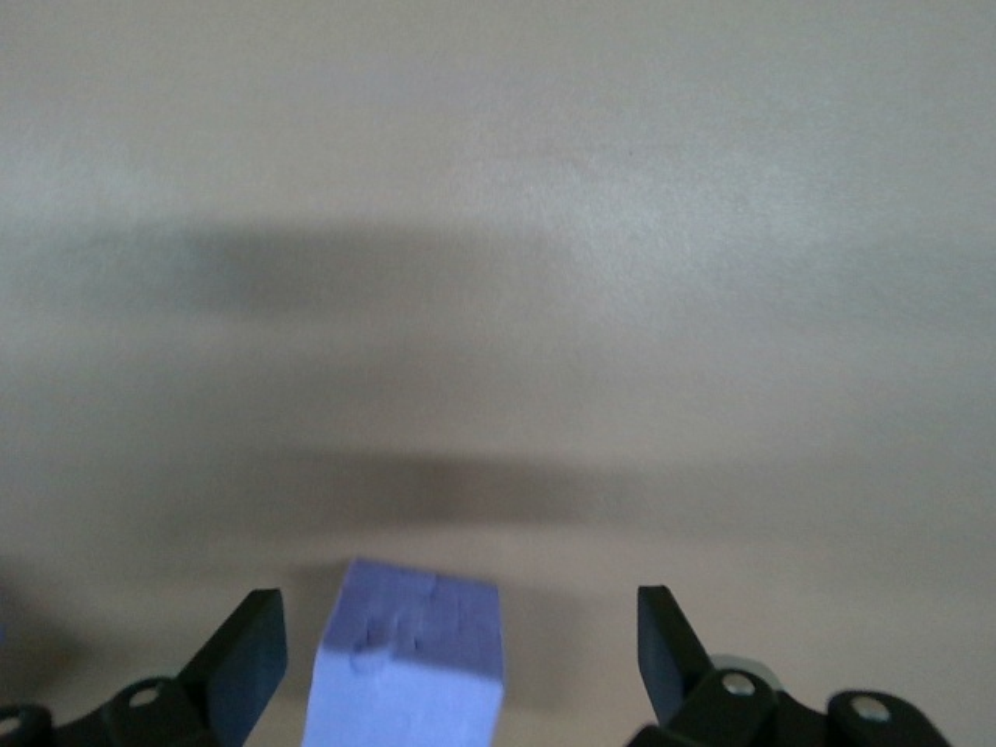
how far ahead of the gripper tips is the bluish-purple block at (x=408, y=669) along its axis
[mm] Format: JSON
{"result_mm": 27}
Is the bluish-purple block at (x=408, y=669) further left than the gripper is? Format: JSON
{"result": true}
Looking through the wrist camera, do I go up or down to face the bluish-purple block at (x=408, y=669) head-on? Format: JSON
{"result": "down"}
